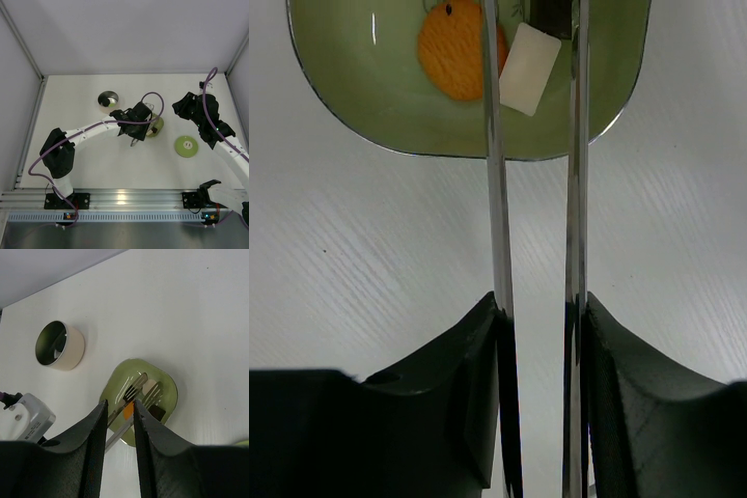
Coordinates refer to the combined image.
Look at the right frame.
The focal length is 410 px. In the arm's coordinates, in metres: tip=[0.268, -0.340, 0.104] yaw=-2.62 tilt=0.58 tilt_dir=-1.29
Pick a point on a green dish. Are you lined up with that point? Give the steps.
Green dish: at (356, 93)
Where the gripper would land: (518, 237)
Gap right in the image: about -0.072 m
Gap up in the image: about 0.076 m
Image right, in the arm's axes = (cos(yaw), sin(yaw)) = (cos(-2.62), sin(-2.62)) = (-0.867, -0.498)
Image up, in the arm's axes = (-sin(yaw), cos(yaw)) = (0.498, -0.867)
Move = gap right * image right + gap up * image up = -0.072 * (-0.867, -0.498) + 0.076 * (0.498, -0.867) = (0.100, -0.030) m
Goal = tip + move = (0.268, -0.340) + (0.100, -0.030) = (0.368, -0.370) m
Distance to move = sqrt(0.100^2 + (-0.030)^2) = 0.104 m
Lined up (within 0.02 m)? 0.104 >= 0.02, so no
